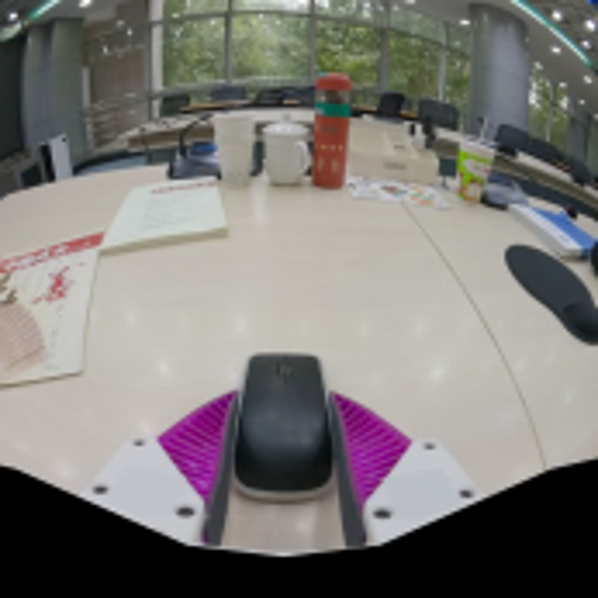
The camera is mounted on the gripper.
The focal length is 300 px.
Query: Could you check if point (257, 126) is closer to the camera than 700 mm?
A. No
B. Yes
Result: A
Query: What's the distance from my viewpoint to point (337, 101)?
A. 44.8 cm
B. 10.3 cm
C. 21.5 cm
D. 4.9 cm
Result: A
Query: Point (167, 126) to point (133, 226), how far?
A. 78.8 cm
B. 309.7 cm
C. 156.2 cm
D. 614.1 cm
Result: C
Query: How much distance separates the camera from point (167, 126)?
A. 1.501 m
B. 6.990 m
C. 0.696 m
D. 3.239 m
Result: A
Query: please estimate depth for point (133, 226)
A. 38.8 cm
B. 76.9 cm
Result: A
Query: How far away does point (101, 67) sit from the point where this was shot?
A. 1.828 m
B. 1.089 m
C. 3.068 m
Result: C
